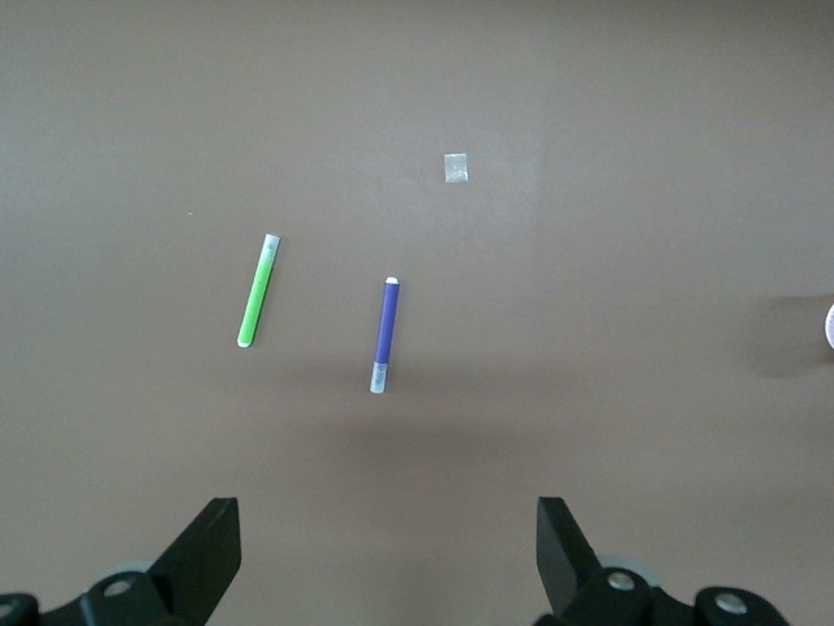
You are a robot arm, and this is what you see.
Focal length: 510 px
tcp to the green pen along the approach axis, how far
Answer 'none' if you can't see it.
roughly 40.8 centimetres
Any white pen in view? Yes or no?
no
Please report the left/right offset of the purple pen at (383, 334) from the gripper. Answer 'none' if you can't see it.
left: 3.2 centimetres
